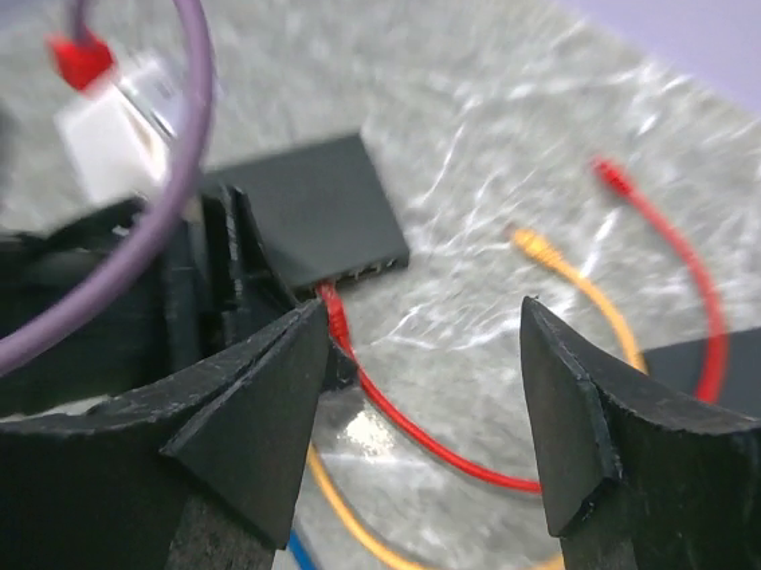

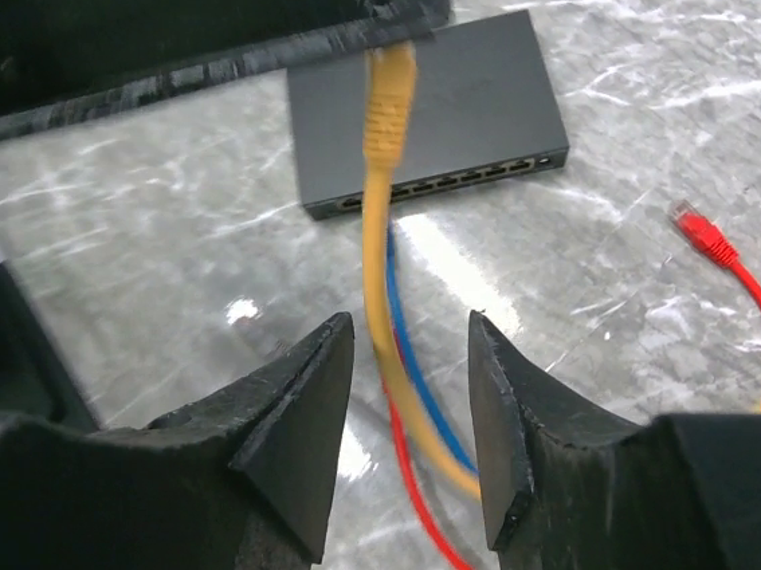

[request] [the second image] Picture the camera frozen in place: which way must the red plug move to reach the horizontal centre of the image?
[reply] left
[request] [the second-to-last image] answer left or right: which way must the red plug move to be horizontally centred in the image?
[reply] right
